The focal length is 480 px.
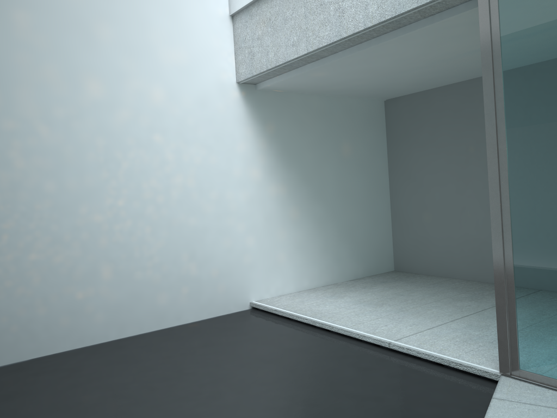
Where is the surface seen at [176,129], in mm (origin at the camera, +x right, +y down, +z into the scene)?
(-872, -538, 4121)

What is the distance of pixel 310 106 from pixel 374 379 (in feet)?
9.89

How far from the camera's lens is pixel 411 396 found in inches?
96.7

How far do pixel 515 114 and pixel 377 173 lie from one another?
3153 millimetres

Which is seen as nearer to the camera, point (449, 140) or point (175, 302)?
point (175, 302)

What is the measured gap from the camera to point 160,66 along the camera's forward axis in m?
4.05

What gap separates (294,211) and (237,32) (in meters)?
1.80

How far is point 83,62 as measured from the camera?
3693mm

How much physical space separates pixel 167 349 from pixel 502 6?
300 centimetres

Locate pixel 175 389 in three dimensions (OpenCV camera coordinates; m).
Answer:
(-0.58, 1.12, 2.73)

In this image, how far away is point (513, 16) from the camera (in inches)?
93.8

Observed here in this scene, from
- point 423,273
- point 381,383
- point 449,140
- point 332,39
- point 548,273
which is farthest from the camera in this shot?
point 423,273

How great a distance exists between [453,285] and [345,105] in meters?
2.18

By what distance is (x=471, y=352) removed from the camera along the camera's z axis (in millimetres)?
2862

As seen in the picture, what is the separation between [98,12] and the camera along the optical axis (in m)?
3.77

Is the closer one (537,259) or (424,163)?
(537,259)

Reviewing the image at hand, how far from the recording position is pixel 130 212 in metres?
3.87

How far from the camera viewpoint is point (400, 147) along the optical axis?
18.0 ft

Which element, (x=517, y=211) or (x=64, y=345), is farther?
(x=64, y=345)

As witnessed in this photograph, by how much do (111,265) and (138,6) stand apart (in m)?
2.11

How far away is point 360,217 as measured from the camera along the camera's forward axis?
537cm

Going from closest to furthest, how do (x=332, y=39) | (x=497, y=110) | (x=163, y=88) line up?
(x=497, y=110) < (x=332, y=39) < (x=163, y=88)

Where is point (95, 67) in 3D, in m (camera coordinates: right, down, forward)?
(-1.42, -0.97, 3.74)
